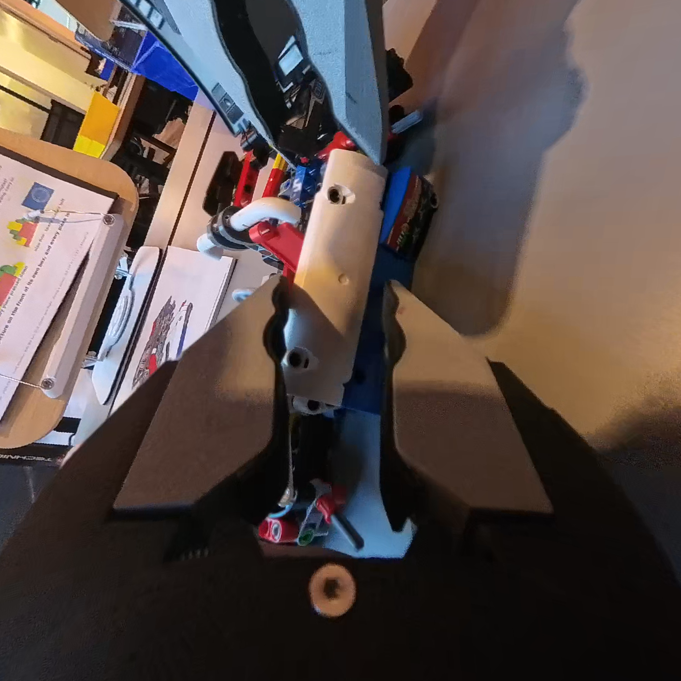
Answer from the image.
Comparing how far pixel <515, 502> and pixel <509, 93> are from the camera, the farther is pixel <509, 93>.
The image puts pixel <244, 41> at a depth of 13cm.
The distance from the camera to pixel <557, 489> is 7cm.
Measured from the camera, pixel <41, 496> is 7cm away.
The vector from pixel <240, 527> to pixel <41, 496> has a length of 3cm.
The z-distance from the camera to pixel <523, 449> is 7cm.
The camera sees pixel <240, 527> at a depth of 6cm.
